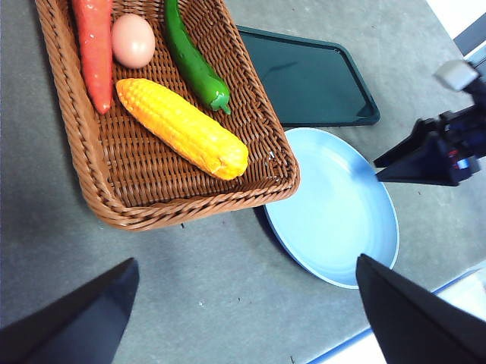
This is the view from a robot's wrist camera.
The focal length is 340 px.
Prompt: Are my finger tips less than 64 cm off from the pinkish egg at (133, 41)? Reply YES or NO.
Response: YES

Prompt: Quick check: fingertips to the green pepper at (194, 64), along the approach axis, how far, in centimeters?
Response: 29.1 cm

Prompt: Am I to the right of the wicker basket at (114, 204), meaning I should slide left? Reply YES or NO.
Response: YES

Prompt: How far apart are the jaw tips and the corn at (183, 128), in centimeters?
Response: 20.8 cm

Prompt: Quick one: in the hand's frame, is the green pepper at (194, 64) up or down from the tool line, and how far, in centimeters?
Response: Up by 6.0 cm

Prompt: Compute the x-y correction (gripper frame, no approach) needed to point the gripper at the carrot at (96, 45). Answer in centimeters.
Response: Left by 13.9 cm and up by 7.7 cm

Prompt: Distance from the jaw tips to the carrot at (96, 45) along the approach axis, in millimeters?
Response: 233 mm

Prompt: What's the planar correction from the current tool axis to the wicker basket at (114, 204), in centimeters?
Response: Left by 9.2 cm and down by 2.5 cm

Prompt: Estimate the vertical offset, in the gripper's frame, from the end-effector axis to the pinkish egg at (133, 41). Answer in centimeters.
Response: Up by 8.2 cm

